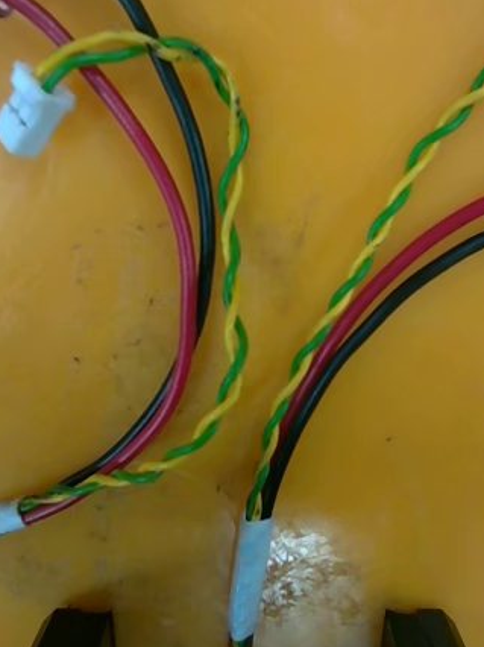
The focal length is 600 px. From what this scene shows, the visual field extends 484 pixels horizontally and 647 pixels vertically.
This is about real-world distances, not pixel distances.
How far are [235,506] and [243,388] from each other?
0.064ft

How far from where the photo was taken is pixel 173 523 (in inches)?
3.46

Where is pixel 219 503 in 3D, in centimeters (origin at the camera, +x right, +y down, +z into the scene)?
(-0.3, 2.6, 8.6)

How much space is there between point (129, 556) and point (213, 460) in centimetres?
2.2

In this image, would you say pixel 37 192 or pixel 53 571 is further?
pixel 53 571

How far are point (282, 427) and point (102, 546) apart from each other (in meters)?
0.04

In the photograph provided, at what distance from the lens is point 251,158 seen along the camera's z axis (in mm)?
68

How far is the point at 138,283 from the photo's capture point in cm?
7.4

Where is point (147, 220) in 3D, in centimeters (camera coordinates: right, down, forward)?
(-1.1, -1.2, 7.1)

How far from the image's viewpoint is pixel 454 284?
0.07 metres

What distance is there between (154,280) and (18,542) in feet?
0.16

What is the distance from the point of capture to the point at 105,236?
0.07 metres

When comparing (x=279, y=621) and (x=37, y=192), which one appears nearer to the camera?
(x=37, y=192)

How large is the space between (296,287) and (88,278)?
0.03 meters

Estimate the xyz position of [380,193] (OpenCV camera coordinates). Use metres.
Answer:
(0.016, -0.015, 0.069)

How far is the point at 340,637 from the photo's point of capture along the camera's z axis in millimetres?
96

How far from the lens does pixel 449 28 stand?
0.205 ft

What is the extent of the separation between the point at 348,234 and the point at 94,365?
36mm

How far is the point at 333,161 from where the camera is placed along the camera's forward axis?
68mm

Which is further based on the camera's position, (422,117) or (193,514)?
(193,514)

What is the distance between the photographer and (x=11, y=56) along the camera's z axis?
0.212ft
